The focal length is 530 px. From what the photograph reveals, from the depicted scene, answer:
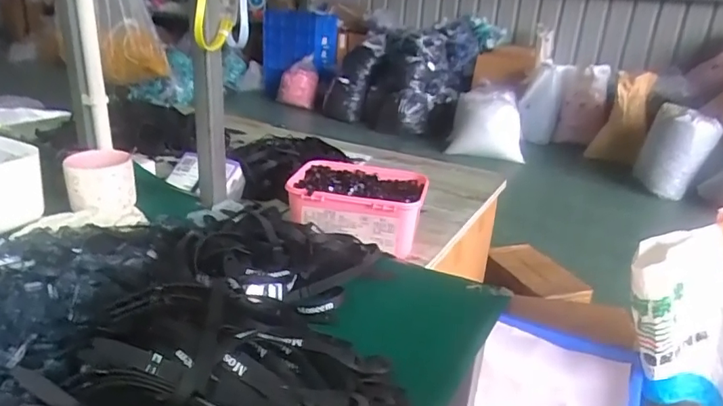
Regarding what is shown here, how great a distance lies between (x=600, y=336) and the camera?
4.959 feet

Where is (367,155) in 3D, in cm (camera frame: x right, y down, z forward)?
(1.7, -12.3, 139.7)

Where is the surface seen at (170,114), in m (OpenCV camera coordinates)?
(-0.557, -0.260, 1.558)

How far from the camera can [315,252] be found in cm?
68.6

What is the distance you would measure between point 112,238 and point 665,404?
123.4 centimetres

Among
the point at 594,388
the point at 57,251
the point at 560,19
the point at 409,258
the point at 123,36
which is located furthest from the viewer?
the point at 560,19

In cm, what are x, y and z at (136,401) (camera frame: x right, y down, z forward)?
(-16.2, 14.3, 38.4)

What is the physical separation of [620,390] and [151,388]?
110.7cm

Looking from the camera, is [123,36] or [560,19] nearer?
[123,36]

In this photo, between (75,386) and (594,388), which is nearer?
(75,386)

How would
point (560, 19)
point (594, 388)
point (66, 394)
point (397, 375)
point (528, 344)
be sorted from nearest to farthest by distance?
1. point (66, 394)
2. point (397, 375)
3. point (594, 388)
4. point (528, 344)
5. point (560, 19)

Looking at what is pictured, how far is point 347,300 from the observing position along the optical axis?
0.58 m

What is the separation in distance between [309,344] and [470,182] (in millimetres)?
859

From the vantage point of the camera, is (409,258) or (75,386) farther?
(409,258)

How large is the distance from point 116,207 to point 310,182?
306 millimetres

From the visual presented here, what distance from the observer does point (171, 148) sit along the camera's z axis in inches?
55.06

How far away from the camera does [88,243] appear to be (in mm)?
594

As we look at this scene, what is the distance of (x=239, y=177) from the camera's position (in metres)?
1.03

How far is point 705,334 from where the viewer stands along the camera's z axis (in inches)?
46.57

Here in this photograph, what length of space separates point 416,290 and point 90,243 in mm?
373

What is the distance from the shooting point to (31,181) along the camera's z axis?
2.502 ft

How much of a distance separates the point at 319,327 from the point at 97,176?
43.4cm

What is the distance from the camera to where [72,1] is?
0.88 m
